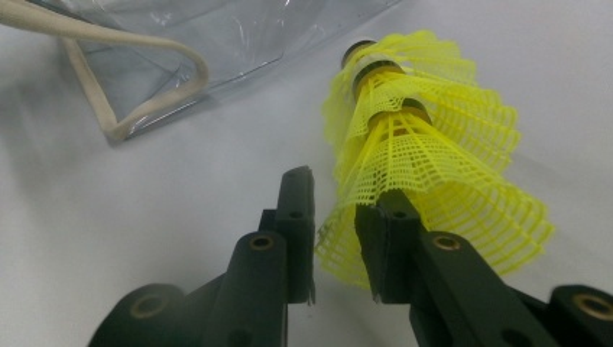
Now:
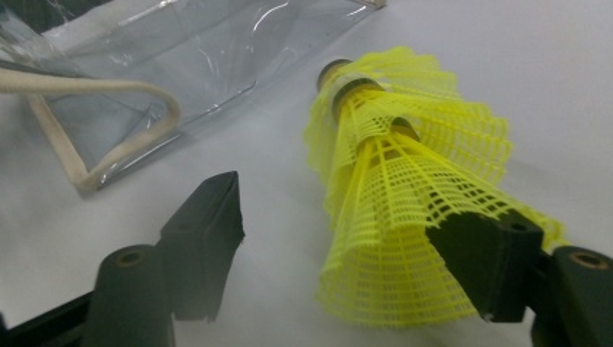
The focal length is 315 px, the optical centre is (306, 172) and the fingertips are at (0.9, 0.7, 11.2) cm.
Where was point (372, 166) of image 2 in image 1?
[380, 141]
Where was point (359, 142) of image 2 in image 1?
[371, 116]
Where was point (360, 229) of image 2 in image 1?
[359, 191]
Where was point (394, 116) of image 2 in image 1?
[407, 95]
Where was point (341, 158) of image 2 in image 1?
[354, 130]
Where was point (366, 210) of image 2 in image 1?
[367, 176]
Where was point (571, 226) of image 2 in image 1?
[567, 221]
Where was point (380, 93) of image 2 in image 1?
[401, 75]
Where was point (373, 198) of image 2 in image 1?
[375, 167]
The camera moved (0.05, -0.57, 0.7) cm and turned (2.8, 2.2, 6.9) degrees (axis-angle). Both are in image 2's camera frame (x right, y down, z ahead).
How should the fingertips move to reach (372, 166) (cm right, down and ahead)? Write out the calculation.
Same point in image 1: (380, 141)
Lens distortion: small
Without the rotation = (380, 141) rotated by (-2.8, -2.2, -6.9) degrees = (364, 149)
Parallax in y = 149 − 166 = -17 px
Pixels from centre = 149 − 172 = -23 px
Depth = (focal length × move down − pixels from centre × move ahead) / parallax = (315 × (-0.57) − (-23) × 0.7) / (-17) = (-179.55 − (-16.1)) / (-17) = -163.45 / (-17) = 9.6 cm
Right of the camera = (x − centre x) × depth / focal length = (372 − 306) × 9.6 / 315 = 2.0 cm
Down from the camera = (y − centre y) × depth / focal length = (166 − 172) × 9.6 / 315 = -0.2 cm
Offset = (right, down, depth) − fingertips = (2.0, -0.2, 9.6) − (0.9, 0.7, 11.2) = (1.1, -0.9, -1.6) cm
Between the fingers? maybe
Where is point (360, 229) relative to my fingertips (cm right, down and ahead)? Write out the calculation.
Same point in image 1: (359, 191)
Lens distortion: small
Without the rotation = (359, 191) rotated by (-2.8, -2.2, -6.9) degrees = (350, 201)
Parallax in y = 201 − 229 = -28 px
Pixels from centre = 201 − 172 = 29 px
Depth = (focal length × move down − pixels from centre × move ahead) / parallax = (315 × (-0.57) − 29 × 0.7) / (-28) = (-179.55 − 20.3) / (-28) = -199.85 / (-28) = 7.1 cm
Right of the camera = (x − centre x) × depth / focal length = (360 − 306) × 7.1 / 315 = 1.2 cm
Down from the camera = (y − centre y) × depth / focal length = (229 − 172) × 7.1 / 315 = 1.3 cm
Offset = (right, down, depth) − fingertips = (1.2, 1.3, 7.1) − (0.9, 0.7, 11.2) = (0.3, 0.6, -4.1) cm
Between the fingers? maybe
